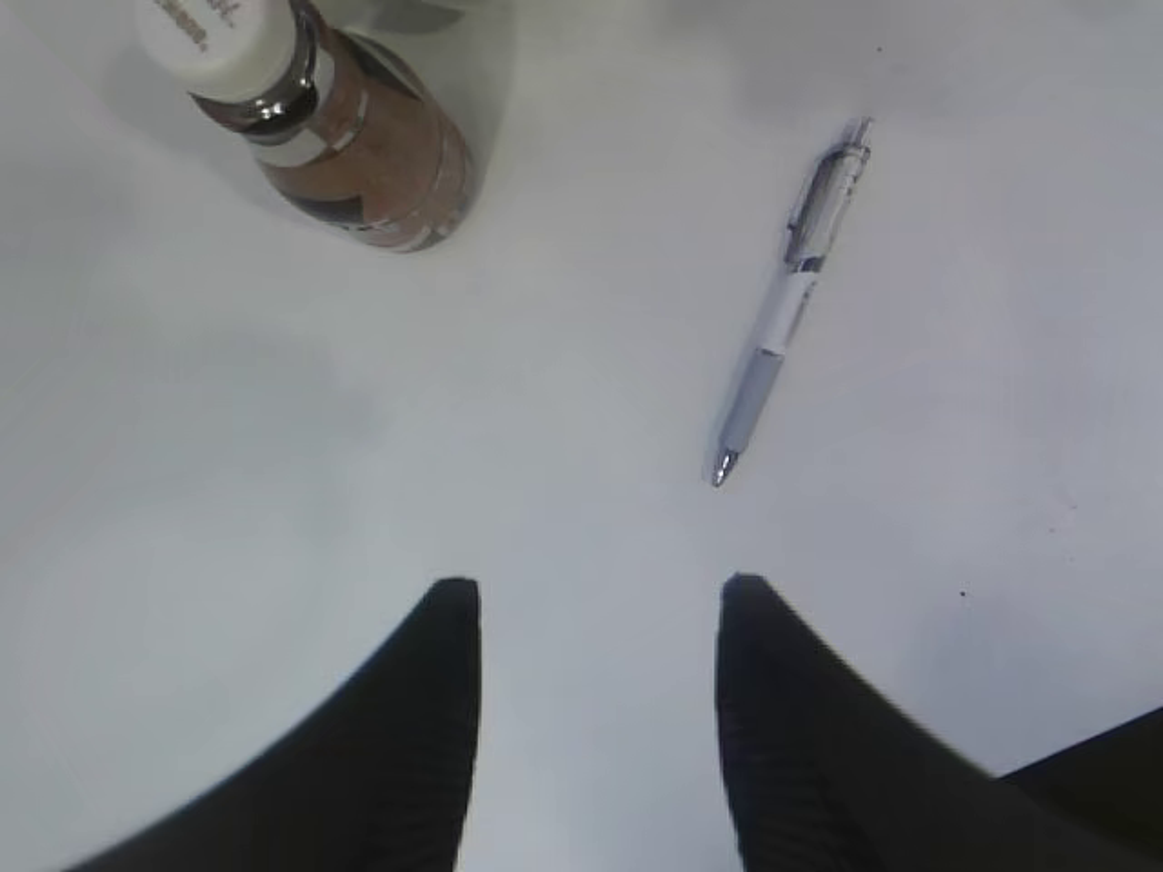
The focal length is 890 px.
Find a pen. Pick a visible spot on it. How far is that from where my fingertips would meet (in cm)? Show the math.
Where the fingertips would meet: pixel (599, 641), depth: about 12.0 cm
Pen: pixel (818, 218), depth: about 33.6 cm
Forward = object depth - fingertip depth = 33.6 - 12.0 = 21.6 cm
Right of the fingertips: about 8.6 cm
Down from the fingertips: about -10.2 cm
Straight-line distance = sqrt(forward^2 + right^2 + down^2) = sqrt(21.6^2 + 8.6^2 + (-10.2)^2) = 25.4 cm
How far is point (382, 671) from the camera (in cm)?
9.2
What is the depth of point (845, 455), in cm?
34.6
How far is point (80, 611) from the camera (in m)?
0.38
